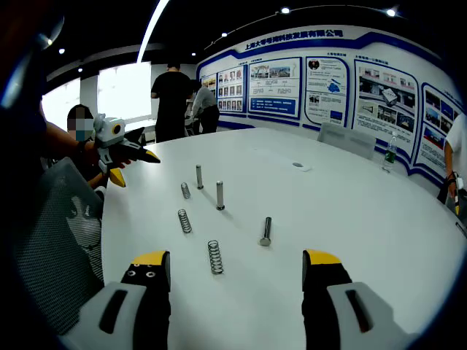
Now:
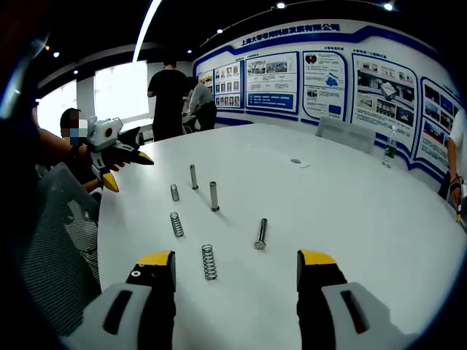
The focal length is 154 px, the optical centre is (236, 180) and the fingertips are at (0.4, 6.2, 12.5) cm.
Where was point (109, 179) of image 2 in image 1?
[116, 173]
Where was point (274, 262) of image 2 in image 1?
[278, 259]
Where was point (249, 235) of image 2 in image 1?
[253, 232]
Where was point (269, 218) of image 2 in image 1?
[273, 217]
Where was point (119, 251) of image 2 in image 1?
[123, 247]
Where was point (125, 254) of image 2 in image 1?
[129, 250]
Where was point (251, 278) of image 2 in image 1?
[256, 274]
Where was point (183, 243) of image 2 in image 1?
[191, 238]
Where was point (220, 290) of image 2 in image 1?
[224, 286]
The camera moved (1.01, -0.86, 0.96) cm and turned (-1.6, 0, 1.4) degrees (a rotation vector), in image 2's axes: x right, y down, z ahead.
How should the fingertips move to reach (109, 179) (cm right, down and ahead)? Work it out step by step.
In image 1: (116, 173)
Lens distortion: too large to triangulate
Depth by eye ≈ 21.1 cm
Right of the camera ≈ -23.4 cm
Down from the camera ≈ -0.2 cm
Offset = (right, down, depth) - fingertips = (-23.4, -0.2, 21.1) - (0.4, 6.2, 12.5) = (-23.8, -6.4, 8.6) cm
Between the fingers? no
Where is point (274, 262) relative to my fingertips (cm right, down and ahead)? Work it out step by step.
In image 1: (278, 259)
Lens distortion: too large to triangulate
Depth by eye ≈ 18.5 cm
Right of the camera ≈ 5.2 cm
Down from the camera ≈ 11.3 cm
Offset = (right, down, depth) - fingertips = (5.2, 11.3, 18.5) - (0.4, 6.2, 12.5) = (4.8, 5.1, 6.0) cm
Between the fingers? no
